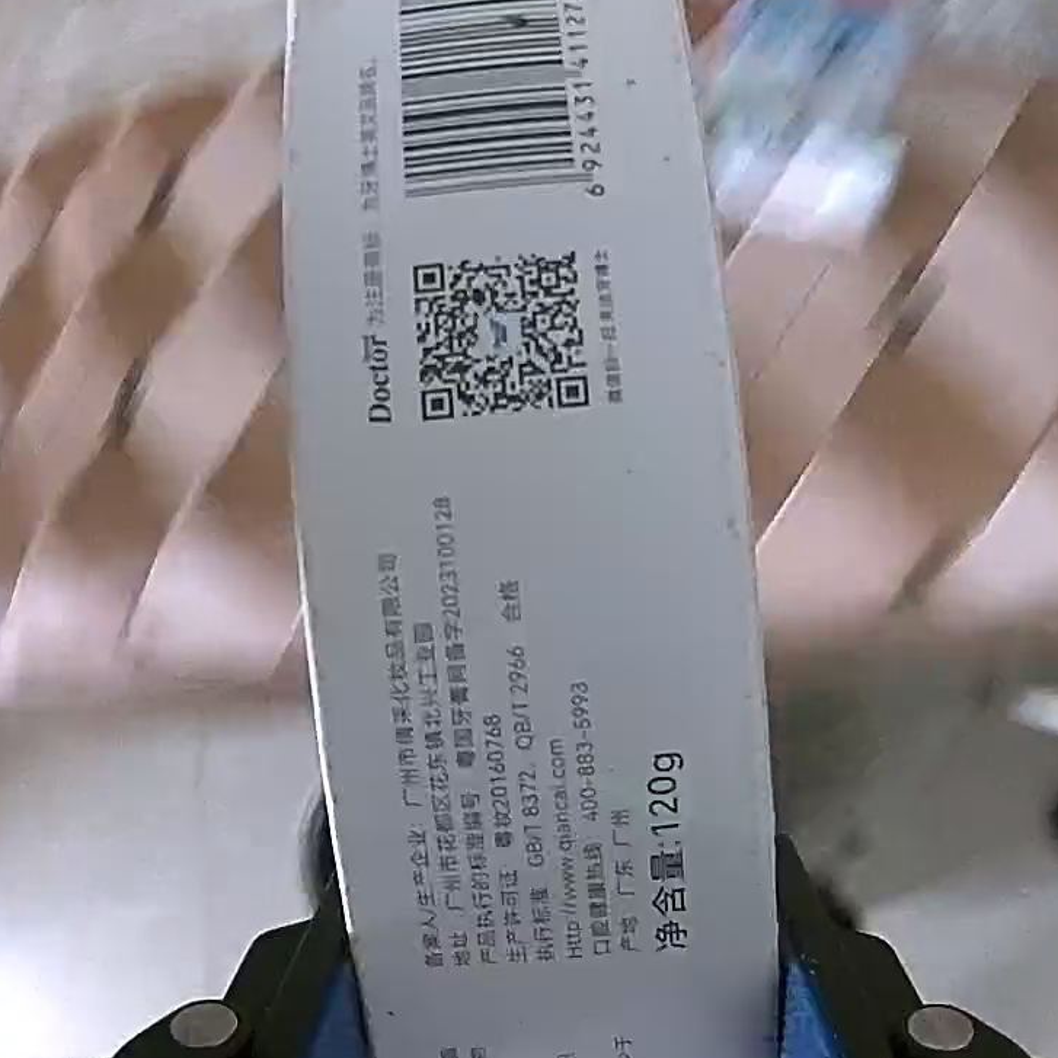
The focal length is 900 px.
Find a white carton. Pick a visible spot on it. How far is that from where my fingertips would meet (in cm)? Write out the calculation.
Where the fingertips would meet: pixel (582, 877), depth: about 12.9 cm
White carton: pixel (515, 395), depth: about 8.6 cm
Ahead = object depth - fingertip depth = 8.6 - 12.9 = -4.3 cm
Right of the fingertips: about -0.7 cm
Down from the fingertips: about -5.9 cm
Distance = sqrt(ahead^2 + right^2 + down^2) = sqrt((-4.3)^2 + (-0.7)^2 + (-5.9)^2) = 7.3 cm
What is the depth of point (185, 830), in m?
1.04
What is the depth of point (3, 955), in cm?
106.6
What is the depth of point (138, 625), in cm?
23.5
